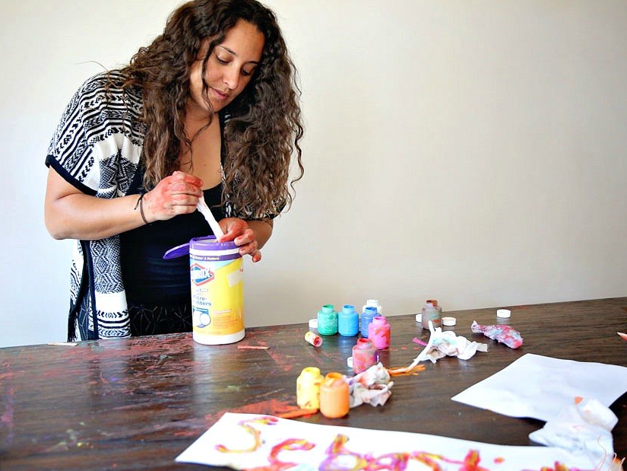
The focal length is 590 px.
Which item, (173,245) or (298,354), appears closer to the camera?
(298,354)

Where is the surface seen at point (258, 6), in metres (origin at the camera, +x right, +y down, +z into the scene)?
(-0.14, -0.56, 1.44)

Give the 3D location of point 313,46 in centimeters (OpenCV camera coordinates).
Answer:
(0, -69, 216)

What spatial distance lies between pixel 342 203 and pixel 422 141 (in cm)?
41

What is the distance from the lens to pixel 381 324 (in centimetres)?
125

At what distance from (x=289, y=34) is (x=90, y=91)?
38.1 inches

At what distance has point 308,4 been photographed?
2.14m

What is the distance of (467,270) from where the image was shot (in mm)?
2477

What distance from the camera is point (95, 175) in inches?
52.8

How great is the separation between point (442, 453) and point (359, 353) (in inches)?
12.0

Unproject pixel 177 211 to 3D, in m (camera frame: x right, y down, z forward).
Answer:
(-0.29, -0.05, 1.27)

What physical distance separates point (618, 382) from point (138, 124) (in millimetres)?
1162

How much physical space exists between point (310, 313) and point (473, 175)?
34.4 inches

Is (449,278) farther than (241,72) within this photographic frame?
Yes

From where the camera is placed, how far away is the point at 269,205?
1634 millimetres

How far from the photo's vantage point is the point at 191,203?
4.15 ft

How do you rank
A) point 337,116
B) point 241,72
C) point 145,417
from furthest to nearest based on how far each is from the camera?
point 337,116, point 241,72, point 145,417

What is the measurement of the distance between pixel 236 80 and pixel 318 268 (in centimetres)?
103

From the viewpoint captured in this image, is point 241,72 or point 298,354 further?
point 241,72

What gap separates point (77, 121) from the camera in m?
1.34

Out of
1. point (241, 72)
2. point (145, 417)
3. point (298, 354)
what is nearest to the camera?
point (145, 417)

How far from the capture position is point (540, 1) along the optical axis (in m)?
2.40

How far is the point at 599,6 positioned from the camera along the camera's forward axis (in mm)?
2463
